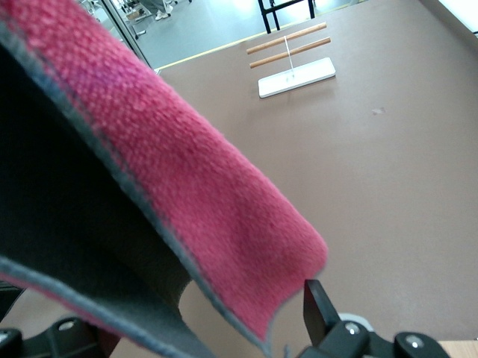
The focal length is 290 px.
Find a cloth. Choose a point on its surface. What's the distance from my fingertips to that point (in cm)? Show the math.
Where the fingertips would meet: at (221, 285), depth ~ 16.4 cm
Cloth: at (87, 242), depth ~ 12.8 cm
Ahead = object depth - fingertip depth = 12.8 - 16.4 = -3.6 cm
Right of the fingertips ~ -5.8 cm
Down from the fingertips ~ -3.2 cm
Total distance = sqrt(ahead**2 + right**2 + down**2) = sqrt((-3.6)**2 + (-5.8)**2 + (-3.2)**2) = 7.5 cm
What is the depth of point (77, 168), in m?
0.129
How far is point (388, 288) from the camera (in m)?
0.435
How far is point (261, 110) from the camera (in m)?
0.847
